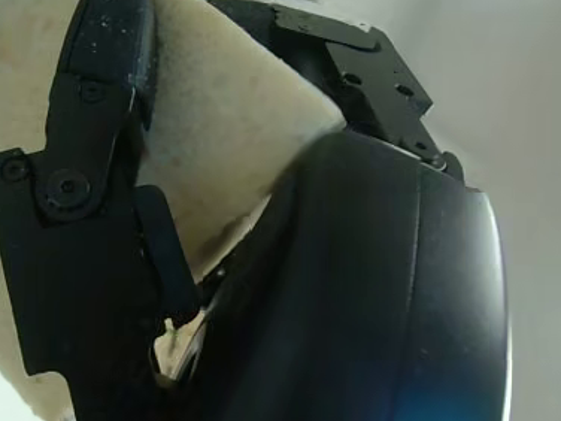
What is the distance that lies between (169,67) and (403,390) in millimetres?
79

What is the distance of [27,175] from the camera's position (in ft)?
0.232

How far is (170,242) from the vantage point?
0.077 m

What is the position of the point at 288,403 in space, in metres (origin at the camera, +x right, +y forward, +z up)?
(0.001, 0.055, -0.024)

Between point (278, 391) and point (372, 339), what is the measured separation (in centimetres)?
1.4

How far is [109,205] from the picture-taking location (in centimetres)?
7.3

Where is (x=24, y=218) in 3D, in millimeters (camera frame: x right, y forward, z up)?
(-43, 69, -1)

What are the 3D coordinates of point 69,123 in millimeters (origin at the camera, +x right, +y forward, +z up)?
(-37, 75, 16)

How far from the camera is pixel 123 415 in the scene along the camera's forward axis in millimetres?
65

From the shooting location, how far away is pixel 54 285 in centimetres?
6.7

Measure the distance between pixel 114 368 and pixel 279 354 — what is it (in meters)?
0.028

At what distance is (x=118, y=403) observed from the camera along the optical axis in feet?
0.214

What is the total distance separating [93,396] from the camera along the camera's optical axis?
0.065m

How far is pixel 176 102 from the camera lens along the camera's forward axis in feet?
0.328

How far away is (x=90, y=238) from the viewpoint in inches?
2.76
